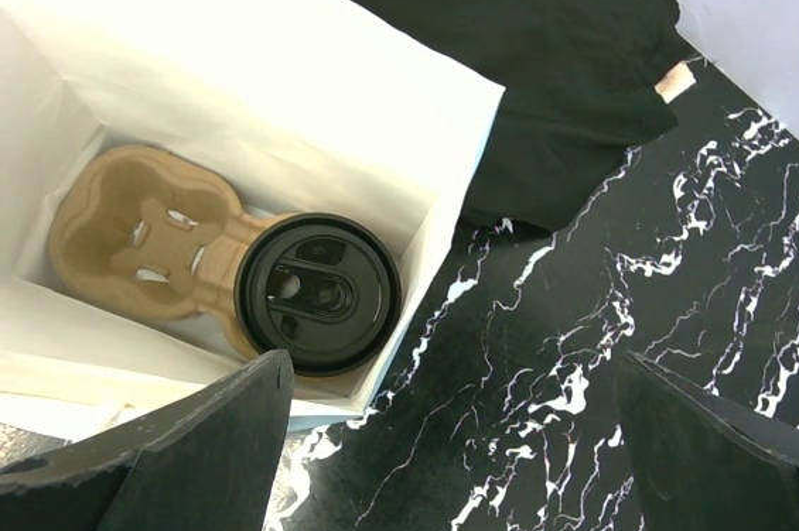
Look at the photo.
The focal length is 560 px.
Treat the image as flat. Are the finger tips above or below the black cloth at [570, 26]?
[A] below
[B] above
A

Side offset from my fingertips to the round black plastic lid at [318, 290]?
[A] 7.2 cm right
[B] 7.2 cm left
B

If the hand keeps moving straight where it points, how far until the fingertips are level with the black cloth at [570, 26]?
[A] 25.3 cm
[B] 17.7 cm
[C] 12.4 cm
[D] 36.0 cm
D

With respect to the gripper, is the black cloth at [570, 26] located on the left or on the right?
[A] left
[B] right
B

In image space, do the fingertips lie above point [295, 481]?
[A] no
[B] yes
B

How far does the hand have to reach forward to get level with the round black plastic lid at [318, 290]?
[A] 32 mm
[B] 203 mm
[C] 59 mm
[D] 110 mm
D

